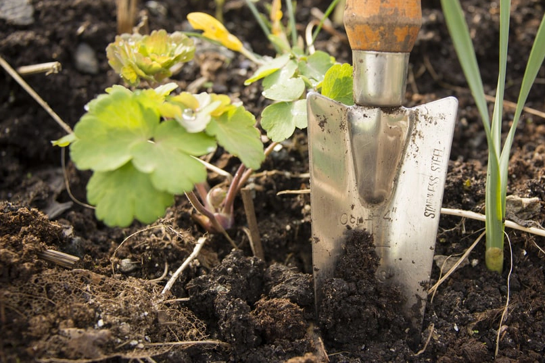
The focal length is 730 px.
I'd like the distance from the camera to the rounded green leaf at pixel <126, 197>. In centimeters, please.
roughly 30.3 centimeters

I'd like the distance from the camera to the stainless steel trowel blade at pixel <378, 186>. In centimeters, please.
roughly 36.8 centimeters

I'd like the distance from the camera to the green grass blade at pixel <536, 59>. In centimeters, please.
roughly 35.3 centimeters

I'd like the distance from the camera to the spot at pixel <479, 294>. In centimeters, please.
roughly 36.5 centimeters

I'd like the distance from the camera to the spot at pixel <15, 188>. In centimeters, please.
roughly 42.3 centimeters

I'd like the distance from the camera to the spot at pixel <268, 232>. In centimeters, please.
roughly 40.0 centimeters

